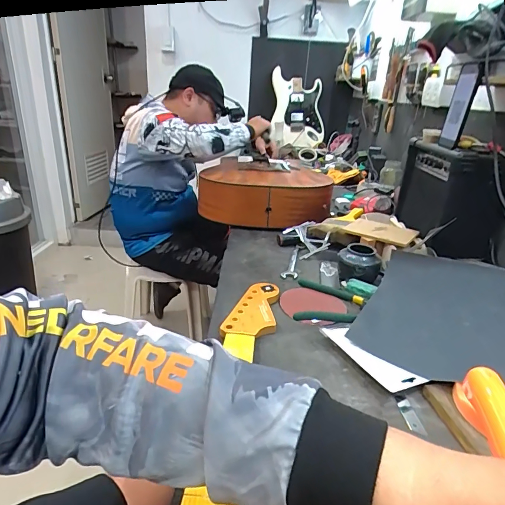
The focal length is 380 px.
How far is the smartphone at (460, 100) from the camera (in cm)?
76.1
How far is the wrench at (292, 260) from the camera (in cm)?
85.1
